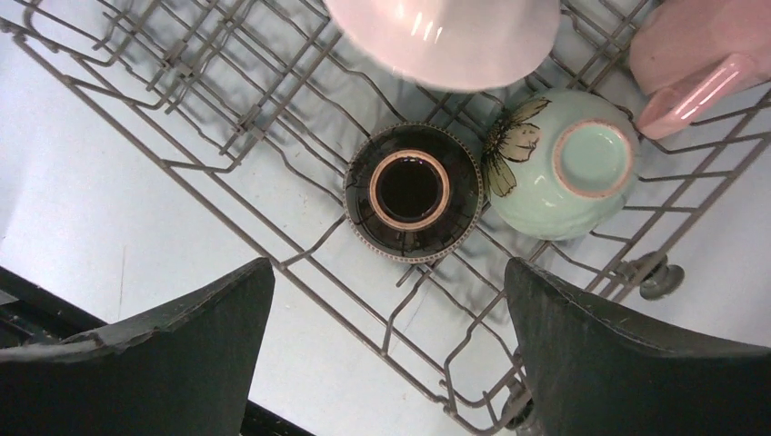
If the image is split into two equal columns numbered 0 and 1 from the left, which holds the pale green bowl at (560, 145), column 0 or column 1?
column 1
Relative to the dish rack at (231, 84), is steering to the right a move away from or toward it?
away from
